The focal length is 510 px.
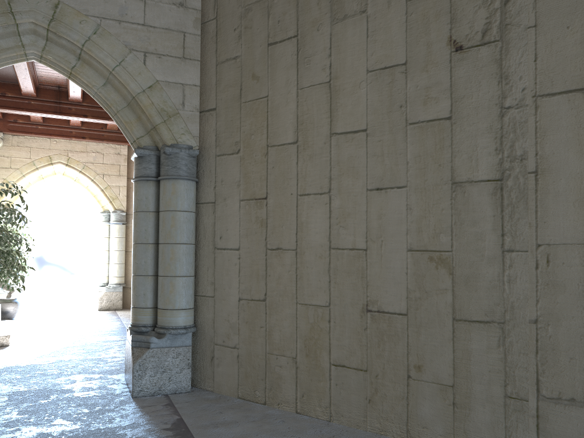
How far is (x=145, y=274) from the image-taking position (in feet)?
12.0

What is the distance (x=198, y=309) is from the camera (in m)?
3.72

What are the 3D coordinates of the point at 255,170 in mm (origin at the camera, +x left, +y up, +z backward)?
(248, 488, -3411)

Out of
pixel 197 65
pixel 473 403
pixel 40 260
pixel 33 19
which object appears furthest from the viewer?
pixel 40 260

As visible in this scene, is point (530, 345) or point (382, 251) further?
point (382, 251)

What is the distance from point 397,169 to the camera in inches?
108

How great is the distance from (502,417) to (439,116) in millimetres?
1512

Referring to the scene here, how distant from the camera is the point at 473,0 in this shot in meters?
2.52

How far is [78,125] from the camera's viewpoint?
28.0ft

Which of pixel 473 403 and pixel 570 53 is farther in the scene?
pixel 473 403

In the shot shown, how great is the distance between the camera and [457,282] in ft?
8.29

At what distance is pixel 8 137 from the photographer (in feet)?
27.3

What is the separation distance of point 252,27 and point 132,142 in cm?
119

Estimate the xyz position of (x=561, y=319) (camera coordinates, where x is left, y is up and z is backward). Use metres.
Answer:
(-1.19, -0.34, -2.23)

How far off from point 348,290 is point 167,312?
1373mm

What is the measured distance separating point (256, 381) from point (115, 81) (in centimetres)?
228

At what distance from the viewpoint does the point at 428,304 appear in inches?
103

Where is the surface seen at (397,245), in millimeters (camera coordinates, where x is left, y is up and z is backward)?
(-571, -16, -2740)

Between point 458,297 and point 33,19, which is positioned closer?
point 458,297

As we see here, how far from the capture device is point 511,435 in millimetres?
2351

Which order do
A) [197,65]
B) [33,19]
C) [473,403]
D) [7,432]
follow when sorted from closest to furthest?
[473,403]
[7,432]
[33,19]
[197,65]

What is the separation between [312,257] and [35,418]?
1.90 m

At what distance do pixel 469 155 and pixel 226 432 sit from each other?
6.40 ft
